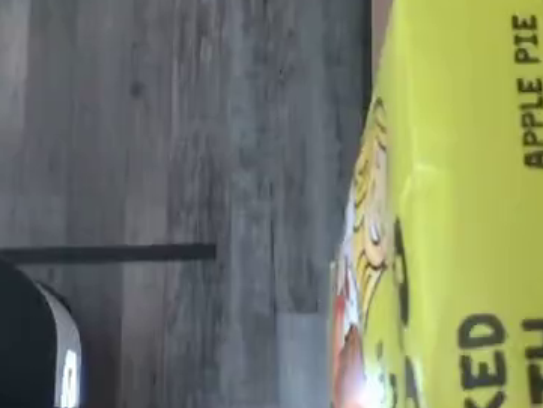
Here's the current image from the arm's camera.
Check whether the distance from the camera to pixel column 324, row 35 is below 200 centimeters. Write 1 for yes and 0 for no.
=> 1
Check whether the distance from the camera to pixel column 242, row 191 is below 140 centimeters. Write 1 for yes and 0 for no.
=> 1
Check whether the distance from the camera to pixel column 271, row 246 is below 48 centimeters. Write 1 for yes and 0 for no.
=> 0
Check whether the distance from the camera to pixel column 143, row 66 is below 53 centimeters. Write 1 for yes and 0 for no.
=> 0
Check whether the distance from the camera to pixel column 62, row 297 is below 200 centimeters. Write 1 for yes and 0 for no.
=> 1
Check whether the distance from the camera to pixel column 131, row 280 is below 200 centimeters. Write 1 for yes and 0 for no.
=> 1
